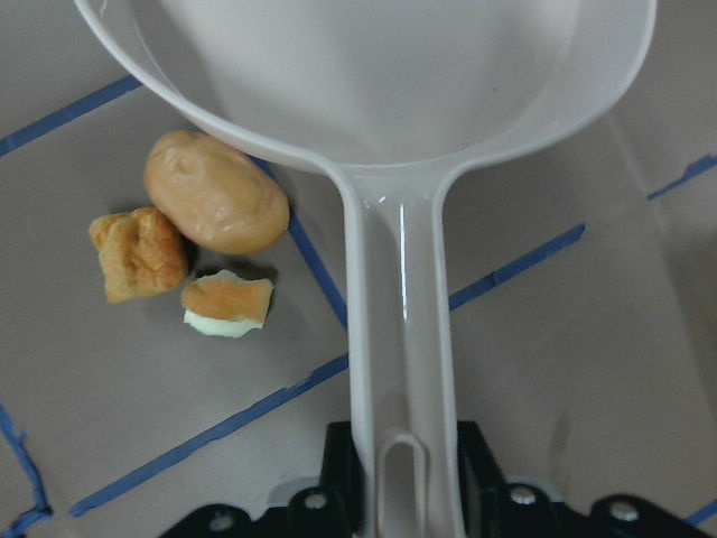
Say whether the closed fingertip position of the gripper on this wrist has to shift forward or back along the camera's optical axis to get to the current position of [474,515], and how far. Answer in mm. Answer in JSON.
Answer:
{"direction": "back", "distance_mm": 31}

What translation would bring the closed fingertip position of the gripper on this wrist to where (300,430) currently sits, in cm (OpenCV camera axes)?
(-5.5, 5.6, 20.8)

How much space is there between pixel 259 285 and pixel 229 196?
60mm

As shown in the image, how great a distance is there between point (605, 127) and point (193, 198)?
29.4 cm

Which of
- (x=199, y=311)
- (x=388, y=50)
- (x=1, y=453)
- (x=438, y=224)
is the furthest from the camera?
(x=1, y=453)

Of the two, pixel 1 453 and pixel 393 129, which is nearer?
pixel 393 129

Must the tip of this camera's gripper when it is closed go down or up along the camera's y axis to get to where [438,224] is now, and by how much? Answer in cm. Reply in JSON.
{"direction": "up", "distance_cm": 7.2}

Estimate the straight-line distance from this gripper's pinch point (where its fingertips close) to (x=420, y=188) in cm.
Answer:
8.4

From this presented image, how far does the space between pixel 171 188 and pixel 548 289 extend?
0.871 feet

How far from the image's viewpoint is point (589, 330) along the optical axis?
0.382m

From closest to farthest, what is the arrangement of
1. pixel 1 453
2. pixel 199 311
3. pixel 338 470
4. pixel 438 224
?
pixel 338 470
pixel 438 224
pixel 199 311
pixel 1 453

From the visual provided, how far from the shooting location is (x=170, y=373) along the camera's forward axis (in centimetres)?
36.1

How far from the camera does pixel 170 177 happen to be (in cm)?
30.2

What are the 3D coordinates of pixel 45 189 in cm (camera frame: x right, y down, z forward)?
(-21.4, -5.5, 35.1)

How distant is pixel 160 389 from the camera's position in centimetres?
36.0

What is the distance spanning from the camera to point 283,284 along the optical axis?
1.198 feet

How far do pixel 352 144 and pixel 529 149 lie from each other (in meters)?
0.079

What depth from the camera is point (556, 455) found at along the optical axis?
38.3 cm

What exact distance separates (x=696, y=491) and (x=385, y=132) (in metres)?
0.370

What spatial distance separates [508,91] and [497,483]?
176 mm

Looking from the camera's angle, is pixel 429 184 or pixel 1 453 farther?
pixel 1 453

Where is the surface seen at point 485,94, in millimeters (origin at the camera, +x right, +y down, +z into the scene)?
(56, -79, 234)

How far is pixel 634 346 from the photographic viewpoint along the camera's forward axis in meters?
0.385

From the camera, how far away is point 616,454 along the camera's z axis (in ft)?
1.265

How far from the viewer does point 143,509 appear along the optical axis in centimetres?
36.1

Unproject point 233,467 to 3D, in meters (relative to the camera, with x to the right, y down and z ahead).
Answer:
(-0.090, 0.138, 0.365)

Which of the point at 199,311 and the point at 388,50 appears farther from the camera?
the point at 199,311
